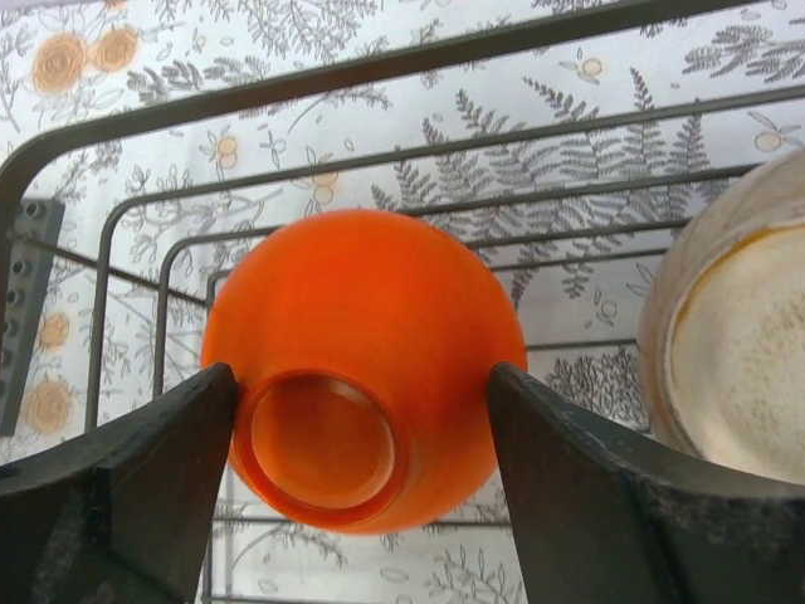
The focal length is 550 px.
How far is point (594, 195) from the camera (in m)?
0.222
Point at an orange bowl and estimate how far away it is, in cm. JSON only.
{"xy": [366, 302], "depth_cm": 14.9}
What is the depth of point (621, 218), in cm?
21.6
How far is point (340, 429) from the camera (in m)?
0.145
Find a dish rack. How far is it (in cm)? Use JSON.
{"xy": [327, 79], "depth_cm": 14.1}
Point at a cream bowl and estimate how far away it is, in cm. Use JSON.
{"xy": [781, 340], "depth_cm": 10.5}
